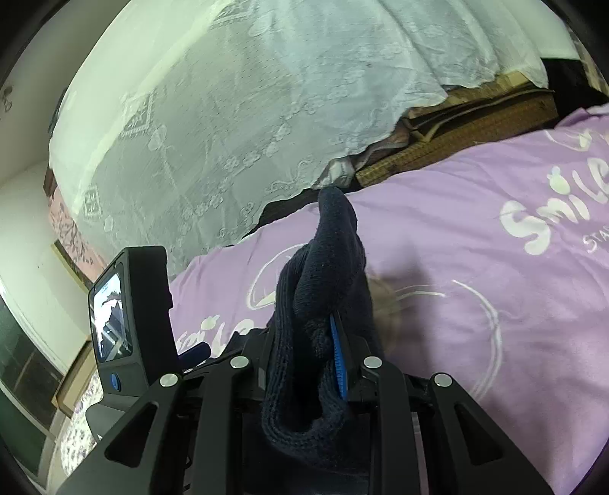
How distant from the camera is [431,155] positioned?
0.447 metres

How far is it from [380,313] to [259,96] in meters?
0.539

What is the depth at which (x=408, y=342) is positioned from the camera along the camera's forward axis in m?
0.184

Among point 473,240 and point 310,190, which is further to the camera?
point 310,190

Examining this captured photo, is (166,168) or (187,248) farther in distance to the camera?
(187,248)

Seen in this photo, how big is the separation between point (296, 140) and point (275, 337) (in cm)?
52.8

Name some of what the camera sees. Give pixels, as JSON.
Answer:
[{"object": "sweater", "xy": [324, 286]}, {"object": "white lace cloth", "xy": [267, 95]}]

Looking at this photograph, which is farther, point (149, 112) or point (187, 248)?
point (187, 248)

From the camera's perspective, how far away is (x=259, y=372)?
7.6cm

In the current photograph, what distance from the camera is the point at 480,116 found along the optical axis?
36.6 cm

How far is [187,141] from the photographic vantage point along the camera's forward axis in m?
0.540

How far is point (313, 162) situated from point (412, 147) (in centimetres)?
24.7

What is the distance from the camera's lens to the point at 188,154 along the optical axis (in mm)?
562

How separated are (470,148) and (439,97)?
15.5 centimetres

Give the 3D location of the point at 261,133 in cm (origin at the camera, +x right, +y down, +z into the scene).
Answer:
(-11.2, -31.4, 51.9)

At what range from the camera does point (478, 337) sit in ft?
0.472

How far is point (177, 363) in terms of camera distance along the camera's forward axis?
0.090 m

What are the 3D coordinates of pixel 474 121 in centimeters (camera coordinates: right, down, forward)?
(40.0, -32.6, 37.4)
